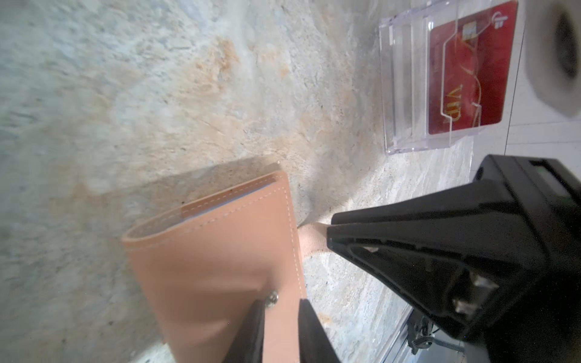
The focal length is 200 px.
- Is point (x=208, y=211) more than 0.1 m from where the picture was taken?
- no
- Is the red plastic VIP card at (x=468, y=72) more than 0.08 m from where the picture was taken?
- yes
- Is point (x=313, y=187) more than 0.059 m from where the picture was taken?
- yes
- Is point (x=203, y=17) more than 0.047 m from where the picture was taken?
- yes
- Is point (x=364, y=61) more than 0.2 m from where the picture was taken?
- no
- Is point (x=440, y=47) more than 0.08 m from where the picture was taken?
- yes
